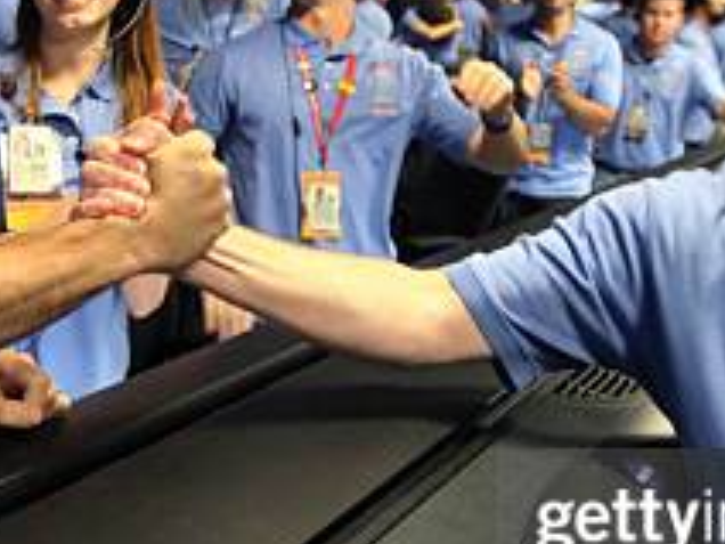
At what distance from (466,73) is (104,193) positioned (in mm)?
1645

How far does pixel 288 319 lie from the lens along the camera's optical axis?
58.0 inches

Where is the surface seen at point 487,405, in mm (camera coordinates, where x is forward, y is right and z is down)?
(1540, 140, 151)

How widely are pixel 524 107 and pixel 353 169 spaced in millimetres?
1468

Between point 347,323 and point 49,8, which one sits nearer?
point 347,323

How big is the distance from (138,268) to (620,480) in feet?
1.79

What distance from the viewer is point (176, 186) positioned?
4.45ft

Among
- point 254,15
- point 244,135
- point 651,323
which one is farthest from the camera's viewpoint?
point 254,15

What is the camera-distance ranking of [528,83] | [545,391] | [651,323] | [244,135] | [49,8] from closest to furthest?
[651,323] < [545,391] < [49,8] < [244,135] < [528,83]

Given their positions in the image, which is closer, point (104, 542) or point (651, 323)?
point (104, 542)

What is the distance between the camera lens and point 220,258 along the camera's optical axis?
147 cm

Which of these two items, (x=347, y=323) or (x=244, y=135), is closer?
(x=347, y=323)

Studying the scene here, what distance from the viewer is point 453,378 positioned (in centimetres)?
162

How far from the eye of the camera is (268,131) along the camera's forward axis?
2997mm

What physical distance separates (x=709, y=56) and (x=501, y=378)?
5397mm

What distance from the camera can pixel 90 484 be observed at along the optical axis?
1.20 meters

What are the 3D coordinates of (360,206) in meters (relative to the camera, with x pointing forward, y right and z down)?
(3.09, -0.01, -0.15)

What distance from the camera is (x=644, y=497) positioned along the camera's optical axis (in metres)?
1.40

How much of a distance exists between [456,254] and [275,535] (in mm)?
1030

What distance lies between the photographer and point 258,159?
118 inches

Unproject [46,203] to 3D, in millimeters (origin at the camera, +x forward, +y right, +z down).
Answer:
(2143, -501, -108)

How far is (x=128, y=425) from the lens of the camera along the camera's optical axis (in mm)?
1326

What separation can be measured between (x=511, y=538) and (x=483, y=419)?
0.88 feet
